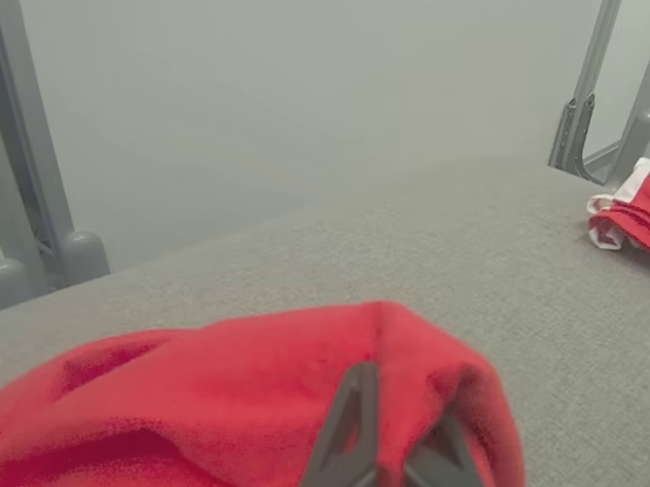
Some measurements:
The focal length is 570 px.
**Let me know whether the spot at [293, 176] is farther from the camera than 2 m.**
no

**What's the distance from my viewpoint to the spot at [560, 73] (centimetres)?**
106.0 cm

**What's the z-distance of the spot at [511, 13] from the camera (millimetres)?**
903 mm

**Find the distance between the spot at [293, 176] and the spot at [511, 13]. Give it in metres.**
0.430 m

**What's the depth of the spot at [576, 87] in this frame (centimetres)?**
111.6 cm

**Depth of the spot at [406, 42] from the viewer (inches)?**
31.5 in

